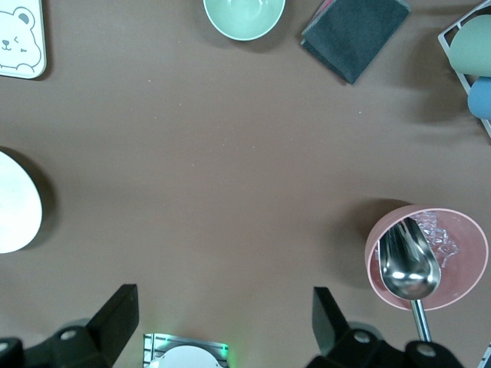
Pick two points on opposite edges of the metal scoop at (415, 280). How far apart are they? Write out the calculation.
Actual size ≈ 9.0 cm
Endpoints: (392, 292), (440, 268)
Size in the image = √((440 - 392)² + (292 - 268)²) = 54 px
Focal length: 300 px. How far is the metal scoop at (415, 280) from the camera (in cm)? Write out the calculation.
Distance from the camera = focal length · actual size / size in the image = 300 · 9.0 / 54 = 50.0 cm
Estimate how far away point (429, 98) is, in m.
0.51
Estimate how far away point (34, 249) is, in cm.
62.9
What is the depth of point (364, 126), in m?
0.53
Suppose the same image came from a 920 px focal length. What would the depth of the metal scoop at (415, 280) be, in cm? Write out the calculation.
Distance from the camera = focal length · actual size / size in the image = 920 · 9.0 / 54 = 153.3 cm
